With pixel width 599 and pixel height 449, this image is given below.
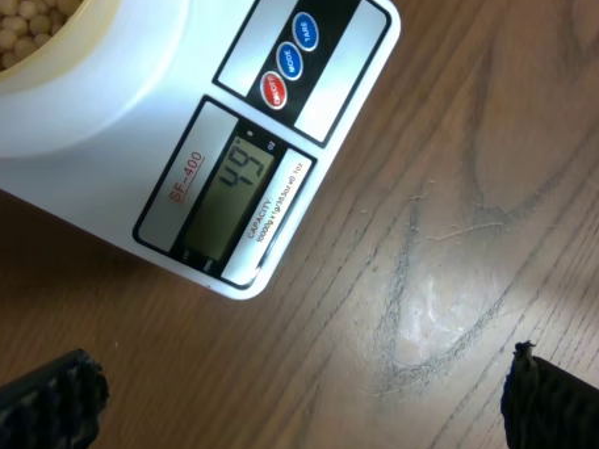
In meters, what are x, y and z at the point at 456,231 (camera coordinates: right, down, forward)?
(0.081, 0.004, 0.219)

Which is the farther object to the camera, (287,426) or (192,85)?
(287,426)

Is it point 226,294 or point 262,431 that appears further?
point 262,431

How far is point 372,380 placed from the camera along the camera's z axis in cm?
21.9

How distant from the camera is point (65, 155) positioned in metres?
0.170

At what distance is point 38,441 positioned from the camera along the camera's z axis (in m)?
0.079

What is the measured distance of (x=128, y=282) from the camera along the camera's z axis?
203 millimetres

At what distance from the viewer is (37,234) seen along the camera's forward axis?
0.197 m

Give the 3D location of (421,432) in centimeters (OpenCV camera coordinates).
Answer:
(6.5, 11.1, 22.4)

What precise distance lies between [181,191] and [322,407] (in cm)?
13.0

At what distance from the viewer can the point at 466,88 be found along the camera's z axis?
0.214 meters

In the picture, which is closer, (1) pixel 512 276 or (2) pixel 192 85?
(2) pixel 192 85

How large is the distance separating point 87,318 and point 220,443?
9.0 centimetres

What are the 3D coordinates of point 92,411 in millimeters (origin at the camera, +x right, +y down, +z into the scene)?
(-47, 42, 96)

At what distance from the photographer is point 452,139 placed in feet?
0.707

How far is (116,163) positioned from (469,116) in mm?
169

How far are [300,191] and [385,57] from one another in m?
0.072

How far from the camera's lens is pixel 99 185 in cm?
17.4

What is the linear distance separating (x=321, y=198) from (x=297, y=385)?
95mm

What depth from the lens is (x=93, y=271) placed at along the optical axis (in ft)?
0.659

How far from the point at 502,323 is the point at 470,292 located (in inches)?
1.01
